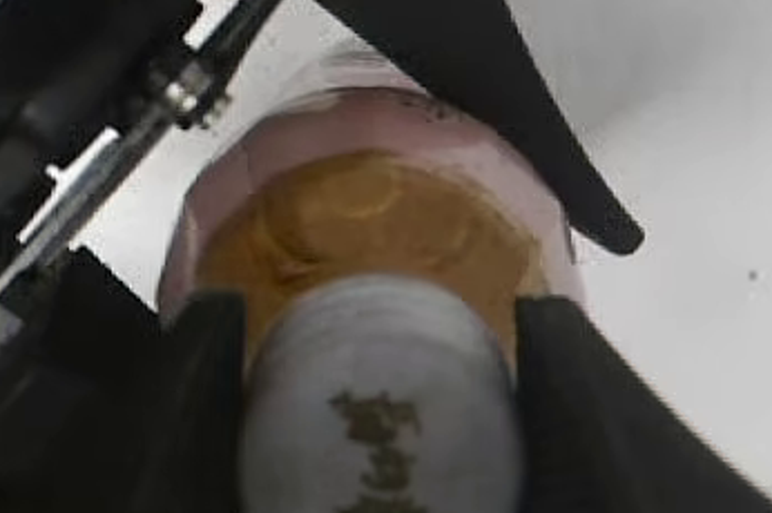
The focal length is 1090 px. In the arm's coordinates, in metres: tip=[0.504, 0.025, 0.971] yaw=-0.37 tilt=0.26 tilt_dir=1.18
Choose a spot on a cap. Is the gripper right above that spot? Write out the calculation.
Cap: pixel (380, 440)
Going straight down, the gripper lands at: (385, 382)
Gap right in the picture ≈ -0.001 m
Gap up in the picture ≈ 0.002 m
Picture right, in the arm's axes = (cos(yaw), sin(yaw)) = (cos(-0.37), sin(-0.37)) = (0.932, -0.362)
Picture up, in the arm's axes = (-sin(yaw), cos(yaw)) = (0.362, 0.932)
Move = gap right · picture right + gap up · picture up = -0.001 · (0.932, -0.362) + 0.002 · (0.362, 0.932) = (0.000, 0.002) m
Target = tip + move = (0.504, 0.025) + (0.000, 0.002) = (0.504, 0.027) m
Length of the move = √(0.000² + 0.002²) = 0.002 m
Lined up (within 0.02 m)? 0.002 < 0.02, so yes
